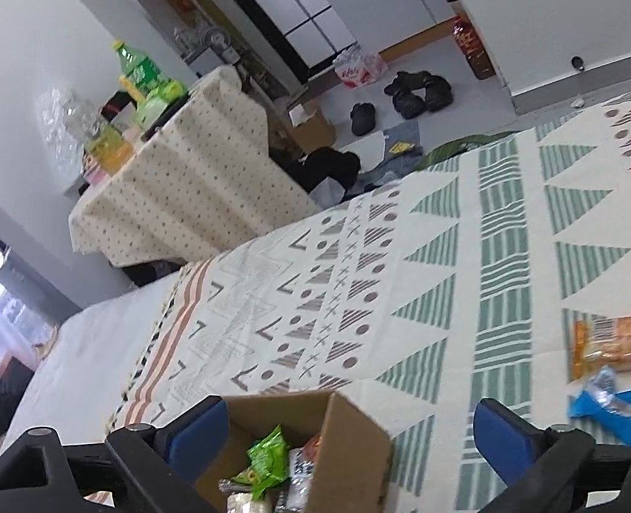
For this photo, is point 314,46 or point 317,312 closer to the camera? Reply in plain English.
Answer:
Of point 314,46 and point 317,312, the shallower in depth is point 317,312.
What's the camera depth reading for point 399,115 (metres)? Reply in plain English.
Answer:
In this image, the depth of point 399,115 is roughly 1.90 meters.
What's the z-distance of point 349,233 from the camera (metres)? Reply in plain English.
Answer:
Seen from the camera, point 349,233 lies at a depth of 0.63 meters.
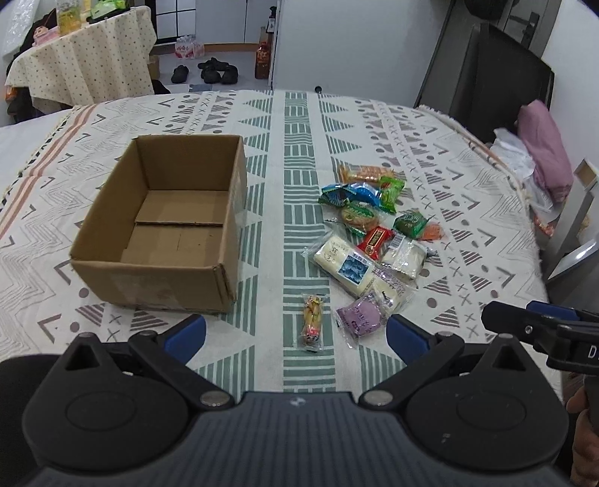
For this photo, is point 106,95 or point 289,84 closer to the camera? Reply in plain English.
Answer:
Of point 106,95 and point 289,84, the shallower in depth is point 106,95.
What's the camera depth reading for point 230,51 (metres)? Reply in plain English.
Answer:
In this image, the depth of point 230,51 is roughly 2.06 meters.
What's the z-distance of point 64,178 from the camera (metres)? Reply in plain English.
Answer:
Seen from the camera, point 64,178 lies at a depth of 0.38 meters.
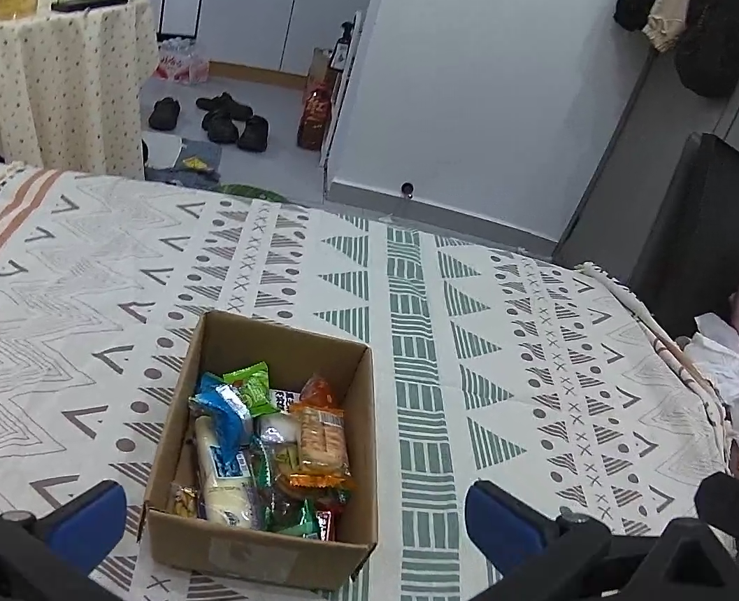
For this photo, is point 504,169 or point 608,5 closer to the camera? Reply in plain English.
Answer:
Of point 504,169 and point 608,5, the shallower in depth is point 608,5.
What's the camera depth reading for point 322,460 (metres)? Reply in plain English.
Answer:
In this image, the depth of point 322,460 is roughly 0.37 meters.
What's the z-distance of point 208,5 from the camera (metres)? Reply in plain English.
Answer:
Seen from the camera, point 208,5 lies at a depth of 2.32 meters.
